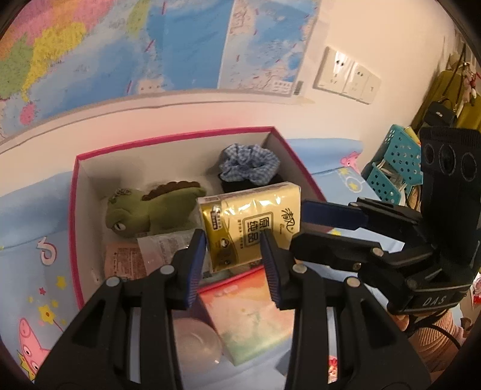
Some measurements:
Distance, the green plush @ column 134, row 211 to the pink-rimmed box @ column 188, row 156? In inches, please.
About 4.2in.
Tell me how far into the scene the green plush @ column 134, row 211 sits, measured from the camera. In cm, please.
About 18.6cm.
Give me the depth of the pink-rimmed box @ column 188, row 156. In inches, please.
About 9.8in.
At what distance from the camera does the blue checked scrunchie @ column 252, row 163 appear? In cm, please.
About 25.3cm.
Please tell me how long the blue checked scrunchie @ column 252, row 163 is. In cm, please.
About 7.9cm.
